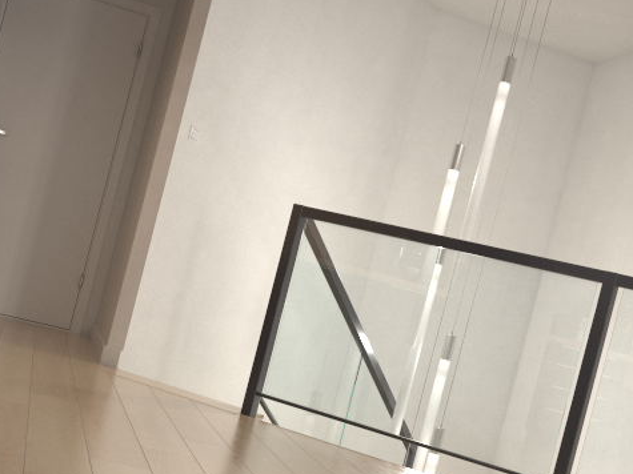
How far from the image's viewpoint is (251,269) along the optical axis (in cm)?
691

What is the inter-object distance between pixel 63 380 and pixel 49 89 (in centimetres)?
297

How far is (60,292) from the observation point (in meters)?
7.61

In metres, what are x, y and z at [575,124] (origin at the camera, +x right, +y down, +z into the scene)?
(1.84, -0.80, 8.37)

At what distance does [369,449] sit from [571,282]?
84.3 inches

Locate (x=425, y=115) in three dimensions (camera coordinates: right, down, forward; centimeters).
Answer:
(75, -83, 813)

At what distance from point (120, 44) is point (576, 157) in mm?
3168

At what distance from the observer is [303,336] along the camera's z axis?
211 inches

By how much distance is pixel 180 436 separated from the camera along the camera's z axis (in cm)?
430

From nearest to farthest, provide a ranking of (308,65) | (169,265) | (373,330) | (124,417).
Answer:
(124,417), (373,330), (169,265), (308,65)

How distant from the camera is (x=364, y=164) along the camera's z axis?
7.73 meters

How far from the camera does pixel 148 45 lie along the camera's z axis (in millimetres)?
7707

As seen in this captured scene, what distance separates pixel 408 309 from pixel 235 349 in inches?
80.0

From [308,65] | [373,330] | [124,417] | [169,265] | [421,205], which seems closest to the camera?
[124,417]

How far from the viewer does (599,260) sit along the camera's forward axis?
7.49 metres

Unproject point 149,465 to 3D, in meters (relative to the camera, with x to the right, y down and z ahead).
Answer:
(-0.50, 0.69, 3.55)

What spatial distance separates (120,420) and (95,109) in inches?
145

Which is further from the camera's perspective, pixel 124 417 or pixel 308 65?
pixel 308 65

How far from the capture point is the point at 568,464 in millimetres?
4603

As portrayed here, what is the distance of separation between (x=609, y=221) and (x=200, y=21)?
2943 mm

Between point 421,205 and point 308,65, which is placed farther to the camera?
point 421,205

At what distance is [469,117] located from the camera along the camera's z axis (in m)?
8.20

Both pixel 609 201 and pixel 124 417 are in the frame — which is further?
pixel 609 201
